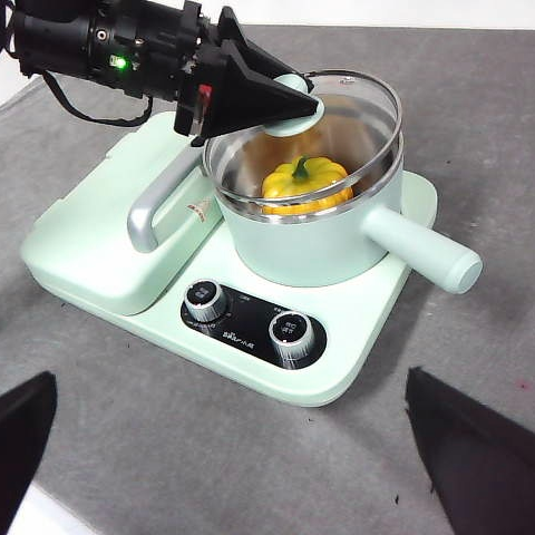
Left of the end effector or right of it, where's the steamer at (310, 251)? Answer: right
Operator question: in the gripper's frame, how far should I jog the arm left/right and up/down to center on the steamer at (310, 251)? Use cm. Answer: 6.2 right, 5.8 down
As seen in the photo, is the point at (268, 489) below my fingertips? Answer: yes
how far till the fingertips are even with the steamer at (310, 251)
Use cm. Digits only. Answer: 26.2
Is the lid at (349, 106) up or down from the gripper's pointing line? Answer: up
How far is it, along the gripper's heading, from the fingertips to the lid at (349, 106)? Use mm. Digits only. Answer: 339
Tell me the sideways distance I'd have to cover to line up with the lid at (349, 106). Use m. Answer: 0.100 right
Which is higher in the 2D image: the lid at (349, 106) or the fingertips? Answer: the lid at (349, 106)
